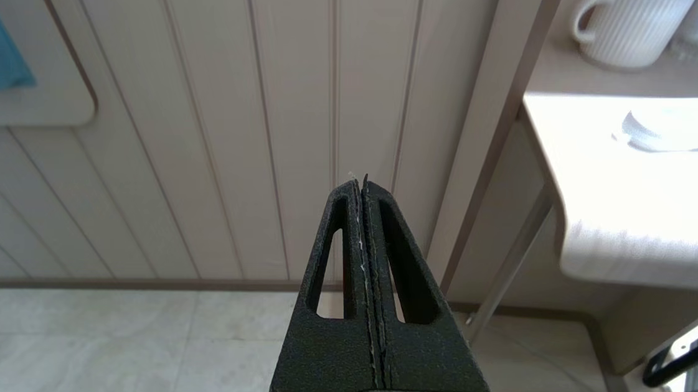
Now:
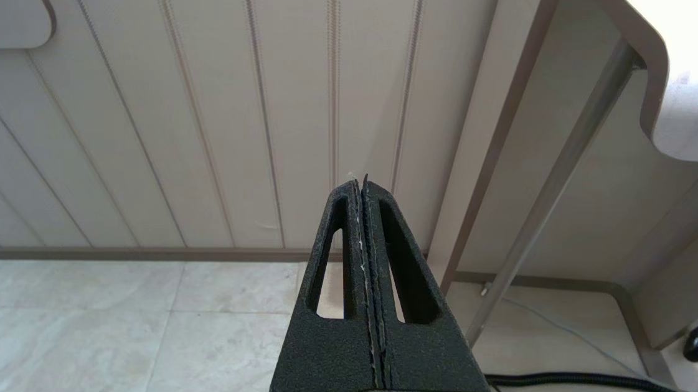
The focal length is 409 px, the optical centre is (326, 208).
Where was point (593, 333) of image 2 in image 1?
[564, 359]
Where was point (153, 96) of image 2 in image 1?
[177, 160]
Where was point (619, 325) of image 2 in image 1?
[589, 352]
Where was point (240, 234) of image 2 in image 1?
[249, 268]
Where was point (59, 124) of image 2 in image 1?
[93, 180]
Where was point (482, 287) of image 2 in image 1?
[467, 316]
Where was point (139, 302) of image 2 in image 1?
[159, 330]
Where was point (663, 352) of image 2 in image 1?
[625, 378]
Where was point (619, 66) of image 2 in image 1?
[546, 201]
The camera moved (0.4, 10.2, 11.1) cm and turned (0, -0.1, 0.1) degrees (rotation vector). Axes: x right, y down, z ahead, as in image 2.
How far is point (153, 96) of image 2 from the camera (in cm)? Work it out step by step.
Same point in image 1: (177, 160)
Lens distortion: small
With the camera's turn undone = (177, 160) rotated by (0, 0.1, -0.1) degrees = (178, 160)
Shift in y = 160 − 96 = 64 px
Pixels from centre = 160 − 208 = -48 px
Depth = (focal length × move down − pixels from centre × move ahead) / shift = (409 × 10.2 − (-48) × 11.1) / 64 = (4171.8 − (-532.8)) / 64 = 4704.6 / 64 = 73.5 cm
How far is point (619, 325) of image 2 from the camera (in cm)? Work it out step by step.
Same point in image 1: (589, 352)
Lens distortion: small
With the camera's turn undone = (589, 352) rotated by (0, 0.1, -0.1) degrees = (590, 352)
Shift in x = 590 − 619 = -29 px
Pixels from centre = 590 − 326 = 264 px
Depth = (focal length × move right − pixels from centre × move ahead) / shift = (409 × 0.4 − 264 × 11.1) / (-29) = (163.6 − 2930.4) / (-29) = -2766.8 / (-29) = 95.4 cm
